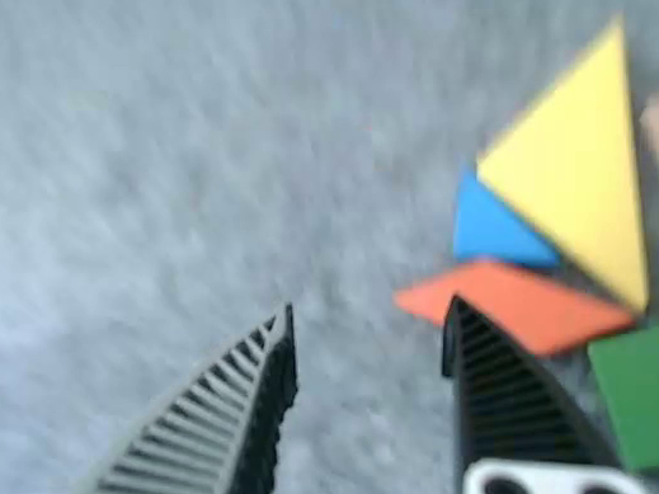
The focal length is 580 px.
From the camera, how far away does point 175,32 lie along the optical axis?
271mm

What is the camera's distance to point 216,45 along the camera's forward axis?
0.854ft

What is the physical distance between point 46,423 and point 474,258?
0.614 feet

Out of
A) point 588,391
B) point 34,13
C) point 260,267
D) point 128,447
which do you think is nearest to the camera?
point 128,447

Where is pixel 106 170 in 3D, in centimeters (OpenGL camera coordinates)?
(-10.2, 3.5, -26.6)

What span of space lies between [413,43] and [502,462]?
0.181 m

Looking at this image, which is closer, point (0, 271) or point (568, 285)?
point (568, 285)

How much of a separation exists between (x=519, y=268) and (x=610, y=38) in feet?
0.260

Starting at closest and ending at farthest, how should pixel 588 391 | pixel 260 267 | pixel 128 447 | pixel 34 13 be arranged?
pixel 128 447
pixel 588 391
pixel 260 267
pixel 34 13

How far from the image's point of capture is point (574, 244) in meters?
0.172

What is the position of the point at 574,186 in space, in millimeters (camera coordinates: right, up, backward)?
(75, 19, -175)

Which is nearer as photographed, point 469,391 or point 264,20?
point 469,391

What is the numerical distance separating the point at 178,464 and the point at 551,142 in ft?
0.480

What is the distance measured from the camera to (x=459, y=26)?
0.719ft

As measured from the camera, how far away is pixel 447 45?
0.719 ft

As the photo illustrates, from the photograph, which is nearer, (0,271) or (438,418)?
(438,418)

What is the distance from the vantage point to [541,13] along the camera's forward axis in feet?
0.685

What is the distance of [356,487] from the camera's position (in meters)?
0.192

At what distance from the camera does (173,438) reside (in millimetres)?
89

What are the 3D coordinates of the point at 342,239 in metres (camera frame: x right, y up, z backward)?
(0.005, 0.003, -0.214)

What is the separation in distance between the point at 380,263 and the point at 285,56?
0.103m

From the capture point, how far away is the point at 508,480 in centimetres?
7.5

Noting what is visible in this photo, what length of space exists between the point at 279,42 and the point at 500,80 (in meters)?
0.097
